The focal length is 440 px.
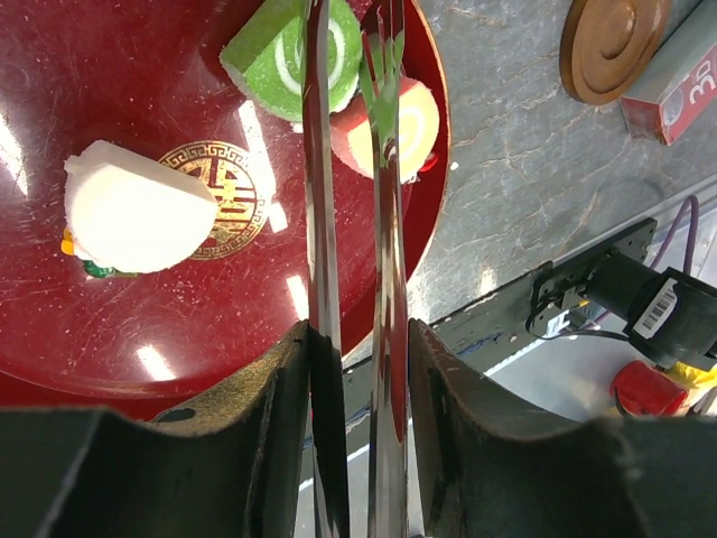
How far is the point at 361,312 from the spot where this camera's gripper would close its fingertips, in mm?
188

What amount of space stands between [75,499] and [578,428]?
4.1cm

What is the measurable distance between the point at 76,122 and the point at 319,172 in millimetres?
138

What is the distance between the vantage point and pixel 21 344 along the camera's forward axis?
0.229 meters

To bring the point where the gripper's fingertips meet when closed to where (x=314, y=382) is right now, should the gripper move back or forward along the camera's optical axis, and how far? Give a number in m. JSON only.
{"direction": "back", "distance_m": 0.021}

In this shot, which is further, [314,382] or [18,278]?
[18,278]

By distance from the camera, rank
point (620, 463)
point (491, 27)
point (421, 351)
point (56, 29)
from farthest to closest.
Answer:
point (491, 27)
point (56, 29)
point (421, 351)
point (620, 463)

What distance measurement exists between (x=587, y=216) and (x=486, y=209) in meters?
0.158

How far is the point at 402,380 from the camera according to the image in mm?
129

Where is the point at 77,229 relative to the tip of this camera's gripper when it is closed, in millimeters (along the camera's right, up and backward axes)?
(-120, 37, -36)

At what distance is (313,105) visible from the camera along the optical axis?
13.1cm

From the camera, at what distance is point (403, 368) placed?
131mm

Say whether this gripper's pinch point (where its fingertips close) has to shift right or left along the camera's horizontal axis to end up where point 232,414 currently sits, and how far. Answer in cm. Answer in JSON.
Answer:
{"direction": "left", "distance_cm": 1.9}

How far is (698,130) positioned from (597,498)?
0.601 m

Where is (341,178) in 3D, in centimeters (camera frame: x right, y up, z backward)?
(-1.5, 5.8, -27.9)

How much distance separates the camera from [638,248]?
0.536m

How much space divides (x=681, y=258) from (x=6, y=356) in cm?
76.4

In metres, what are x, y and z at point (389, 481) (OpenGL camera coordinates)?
(0.007, -0.059, -0.122)

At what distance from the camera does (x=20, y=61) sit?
0.175 m

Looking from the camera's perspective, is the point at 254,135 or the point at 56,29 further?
the point at 254,135

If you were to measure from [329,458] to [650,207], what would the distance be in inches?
21.61

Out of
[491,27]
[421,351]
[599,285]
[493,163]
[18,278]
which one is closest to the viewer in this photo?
[421,351]

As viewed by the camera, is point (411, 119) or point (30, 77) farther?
point (411, 119)

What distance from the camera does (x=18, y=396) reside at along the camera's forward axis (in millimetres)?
233

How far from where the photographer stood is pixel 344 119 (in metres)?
0.243

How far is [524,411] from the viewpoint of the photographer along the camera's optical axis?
0.239 feet

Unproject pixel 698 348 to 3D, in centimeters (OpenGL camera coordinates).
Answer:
(31.1, -7.2, -40.5)
